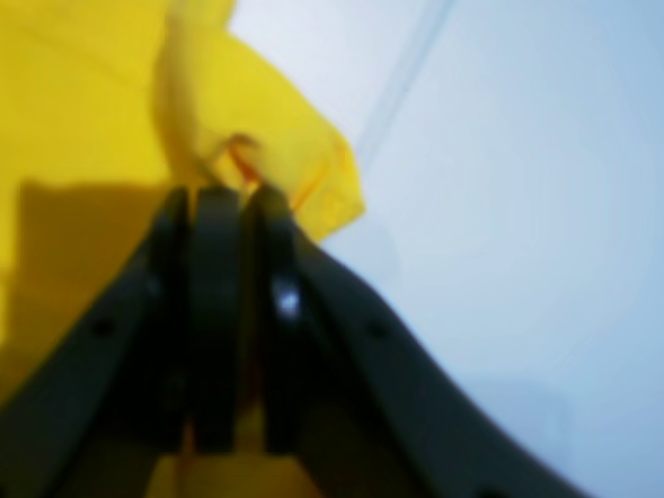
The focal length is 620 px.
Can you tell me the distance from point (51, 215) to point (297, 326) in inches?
3.27

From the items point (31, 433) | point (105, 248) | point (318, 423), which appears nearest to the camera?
point (31, 433)

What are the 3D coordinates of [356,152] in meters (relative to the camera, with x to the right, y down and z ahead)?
(0.006, -0.026, 0.172)

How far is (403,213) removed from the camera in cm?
17.8

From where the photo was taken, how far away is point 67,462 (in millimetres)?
58

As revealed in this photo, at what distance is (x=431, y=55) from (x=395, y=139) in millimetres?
24

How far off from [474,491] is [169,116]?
0.379 ft

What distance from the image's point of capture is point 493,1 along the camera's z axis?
0.176m

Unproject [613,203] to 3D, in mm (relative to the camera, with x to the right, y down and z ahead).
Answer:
(80, -13, 194)

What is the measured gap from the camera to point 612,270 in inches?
7.77

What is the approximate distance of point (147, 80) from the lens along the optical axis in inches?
5.90

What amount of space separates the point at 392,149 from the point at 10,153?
100 millimetres

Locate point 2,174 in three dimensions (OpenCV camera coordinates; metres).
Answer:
(-0.081, -0.019, 0.142)

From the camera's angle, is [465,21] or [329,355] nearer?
[329,355]

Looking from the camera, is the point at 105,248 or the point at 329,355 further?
the point at 105,248

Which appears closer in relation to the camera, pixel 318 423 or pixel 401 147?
pixel 318 423

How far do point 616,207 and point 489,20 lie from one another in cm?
6.6

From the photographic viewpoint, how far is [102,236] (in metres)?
0.143

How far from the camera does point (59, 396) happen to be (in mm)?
67

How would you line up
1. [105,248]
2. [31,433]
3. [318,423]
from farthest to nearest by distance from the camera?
1. [105,248]
2. [318,423]
3. [31,433]

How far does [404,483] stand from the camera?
6.4 centimetres

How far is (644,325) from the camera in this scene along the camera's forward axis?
7.96 inches
